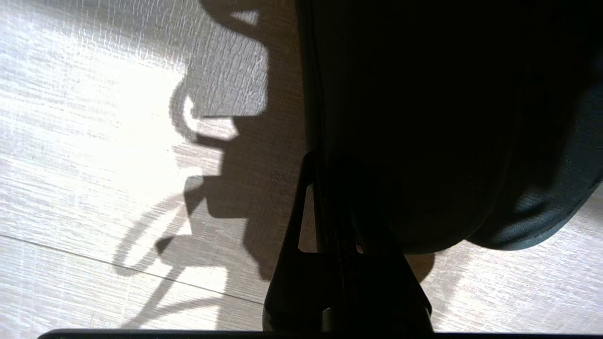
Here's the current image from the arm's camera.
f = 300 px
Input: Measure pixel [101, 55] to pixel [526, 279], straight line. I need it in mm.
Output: 224 mm
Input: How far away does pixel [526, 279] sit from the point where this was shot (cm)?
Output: 16.1 cm
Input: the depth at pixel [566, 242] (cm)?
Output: 15.2 cm
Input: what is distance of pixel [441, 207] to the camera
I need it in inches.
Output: 5.7 in
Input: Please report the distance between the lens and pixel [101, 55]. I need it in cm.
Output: 11.0 cm
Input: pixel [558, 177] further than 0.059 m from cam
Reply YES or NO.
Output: YES
